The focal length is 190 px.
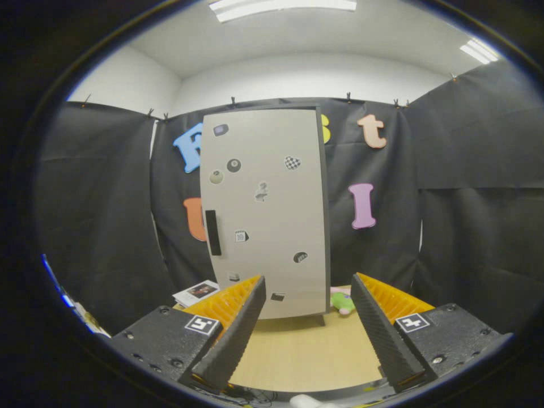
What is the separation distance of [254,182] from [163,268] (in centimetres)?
114.3

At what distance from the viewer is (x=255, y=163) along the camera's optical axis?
456 millimetres

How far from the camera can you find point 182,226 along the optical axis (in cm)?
110.8

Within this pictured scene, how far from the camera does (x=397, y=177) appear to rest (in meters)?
0.983

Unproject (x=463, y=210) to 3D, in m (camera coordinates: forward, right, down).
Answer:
(0.612, 1.043, 0.026)

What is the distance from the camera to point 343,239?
1016 mm

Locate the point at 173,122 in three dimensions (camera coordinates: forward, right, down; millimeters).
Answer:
(1183, -814, -735)

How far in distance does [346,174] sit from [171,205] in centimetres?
113.3

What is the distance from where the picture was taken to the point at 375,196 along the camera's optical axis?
3.242 feet

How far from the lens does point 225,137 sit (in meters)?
0.453

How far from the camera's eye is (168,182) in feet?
3.719

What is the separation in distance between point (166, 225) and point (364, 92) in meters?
1.783

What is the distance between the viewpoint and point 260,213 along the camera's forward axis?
460mm

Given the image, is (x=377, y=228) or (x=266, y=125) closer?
(x=266, y=125)

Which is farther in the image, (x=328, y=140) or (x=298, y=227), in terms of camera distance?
(x=328, y=140)

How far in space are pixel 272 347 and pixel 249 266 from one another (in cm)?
39.4

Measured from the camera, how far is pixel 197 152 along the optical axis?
1.126 meters

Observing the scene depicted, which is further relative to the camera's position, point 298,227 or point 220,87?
point 220,87

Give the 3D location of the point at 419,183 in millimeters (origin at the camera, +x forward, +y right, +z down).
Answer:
(951, 968, -175)

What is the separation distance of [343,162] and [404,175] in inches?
17.46

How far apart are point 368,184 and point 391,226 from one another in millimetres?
349
